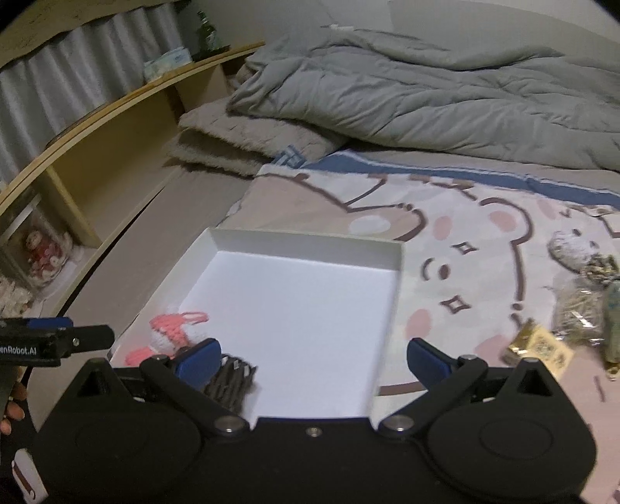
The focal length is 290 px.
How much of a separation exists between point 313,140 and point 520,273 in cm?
54.2

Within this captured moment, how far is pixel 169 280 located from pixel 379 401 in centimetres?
32.8

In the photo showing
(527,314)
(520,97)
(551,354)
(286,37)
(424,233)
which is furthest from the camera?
(286,37)

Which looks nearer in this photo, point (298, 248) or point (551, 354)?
point (551, 354)

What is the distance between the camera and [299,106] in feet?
1.945

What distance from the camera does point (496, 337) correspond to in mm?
270

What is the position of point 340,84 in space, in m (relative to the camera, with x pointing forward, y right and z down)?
(0.582, 0.058, -0.437)

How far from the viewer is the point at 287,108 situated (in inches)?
23.64

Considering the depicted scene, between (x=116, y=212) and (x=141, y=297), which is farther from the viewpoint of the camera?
(x=116, y=212)

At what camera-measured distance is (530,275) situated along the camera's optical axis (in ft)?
1.011

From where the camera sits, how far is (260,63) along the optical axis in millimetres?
556

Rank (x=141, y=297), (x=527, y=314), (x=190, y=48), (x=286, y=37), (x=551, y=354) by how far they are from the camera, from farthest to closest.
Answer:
(x=190, y=48) → (x=286, y=37) → (x=141, y=297) → (x=527, y=314) → (x=551, y=354)

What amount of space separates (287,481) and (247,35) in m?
1.431

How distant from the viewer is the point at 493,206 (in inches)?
15.73

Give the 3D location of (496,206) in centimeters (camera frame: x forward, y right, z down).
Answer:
(39.7, 29.4, -10.2)

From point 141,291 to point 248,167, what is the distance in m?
0.388

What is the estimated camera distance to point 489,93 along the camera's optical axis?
55.3 centimetres

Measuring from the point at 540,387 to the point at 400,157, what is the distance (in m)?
0.637

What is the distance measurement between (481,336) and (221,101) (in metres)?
0.802

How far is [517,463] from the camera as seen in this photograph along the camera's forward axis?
0.116 ft

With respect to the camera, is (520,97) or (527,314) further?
(520,97)

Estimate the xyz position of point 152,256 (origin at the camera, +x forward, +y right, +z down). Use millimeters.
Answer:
(536, -340, -28)

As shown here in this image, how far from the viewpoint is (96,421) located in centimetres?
4.5
